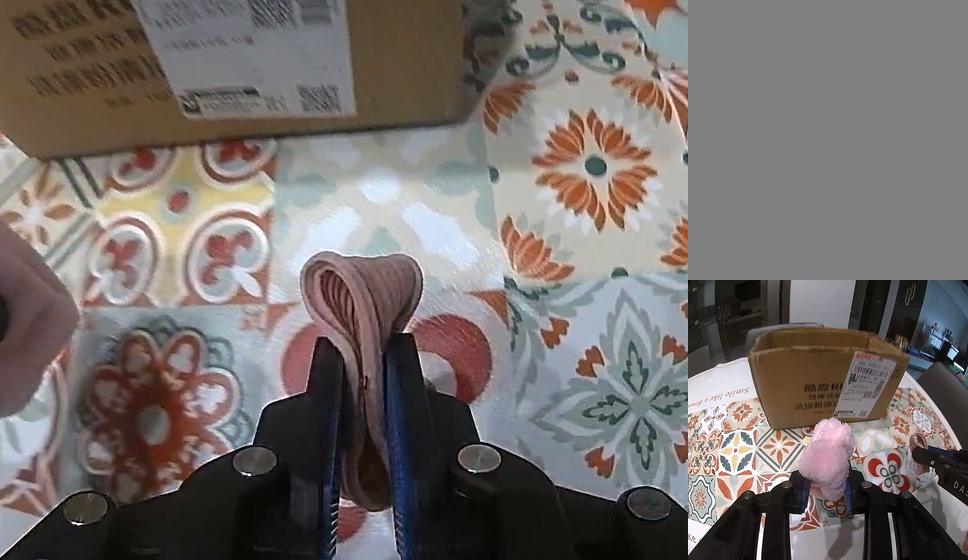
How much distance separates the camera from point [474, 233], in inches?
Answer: About 8.2 in.
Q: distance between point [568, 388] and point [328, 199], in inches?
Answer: About 4.7 in.
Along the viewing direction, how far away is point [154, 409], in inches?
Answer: About 8.1 in.
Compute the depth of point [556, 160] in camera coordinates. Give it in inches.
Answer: About 8.3 in.
